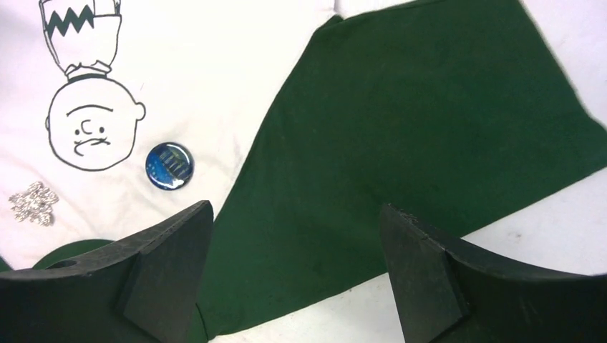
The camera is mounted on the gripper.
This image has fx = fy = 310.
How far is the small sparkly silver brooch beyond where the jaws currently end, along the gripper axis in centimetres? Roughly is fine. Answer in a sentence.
To be level with the small sparkly silver brooch, the gripper must still advance 9 centimetres.

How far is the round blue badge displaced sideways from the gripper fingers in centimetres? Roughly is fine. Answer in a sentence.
Measured left/right from the fingertips, the round blue badge sits 12 centimetres to the left.

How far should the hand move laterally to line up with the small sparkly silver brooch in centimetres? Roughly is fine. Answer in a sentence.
Seen from the wrist camera, the small sparkly silver brooch is offset from the fingertips by 26 centimetres to the left.

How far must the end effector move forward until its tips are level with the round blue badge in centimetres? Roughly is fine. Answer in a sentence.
For the fingertips to be even with the round blue badge, the arm must advance 10 centimetres.

